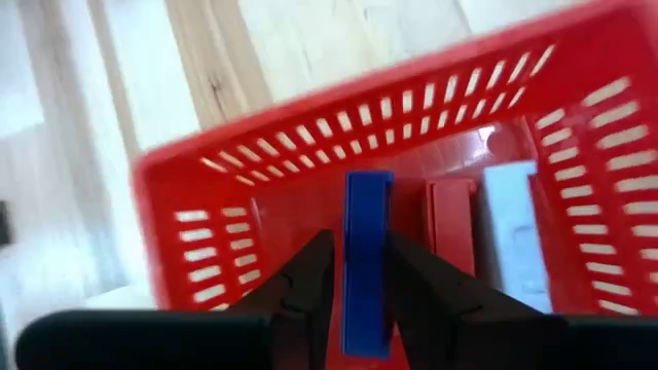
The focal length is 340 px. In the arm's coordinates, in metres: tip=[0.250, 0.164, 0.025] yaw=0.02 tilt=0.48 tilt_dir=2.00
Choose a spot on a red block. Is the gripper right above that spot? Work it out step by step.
Red block: at (450, 222)
Where the gripper would land: (361, 243)
Error right in the picture ≈ 0.029 m
Error up in the picture ≈ 0.006 m
Picture right, in the arm's axes = (cos(yaw), sin(yaw)) = (cos(0.02), sin(0.02)) = (1.000, 0.020)
Picture up, in the arm's axes = (-sin(yaw), cos(yaw)) = (-0.020, 1.000)
Move = error right × picture right + error up × picture up = 0.029 × (1.000, 0.020) + 0.006 × (-0.020, 1.000) = (0.029, 0.007) m
Goal = tip + move = (0.250, 0.164) + (0.029, 0.007) = (0.279, 0.171) m
Length of the move = √(0.029² + 0.007²) = 0.030 m
Lined up (within 0.02 m)? 0.030 ≥ 0.02, so no
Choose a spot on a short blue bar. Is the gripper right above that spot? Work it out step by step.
Short blue bar: at (367, 222)
Where the gripper would land: (361, 243)
Error right in the picture ≈ 0.002 m
Error up in the picture ≈ 0.007 m
Picture right, in the arm's axes = (cos(yaw), sin(yaw)) = (cos(0.02), sin(0.02)) = (1.000, 0.020)
Picture up, in the arm's axes = (-sin(yaw), cos(yaw)) = (-0.020, 1.000)
Move = error right × picture right + error up × picture up = 0.002 × (1.000, 0.020) + 0.007 × (-0.020, 1.000) = (0.002, 0.007) m
Goal = tip + move = (0.250, 0.164) + (0.002, 0.007) = (0.252, 0.171) m
Length of the move = √(0.002² + 0.007²) = 0.007 m
Lined up (within 0.02 m)? 0.007 < 0.02, so yes
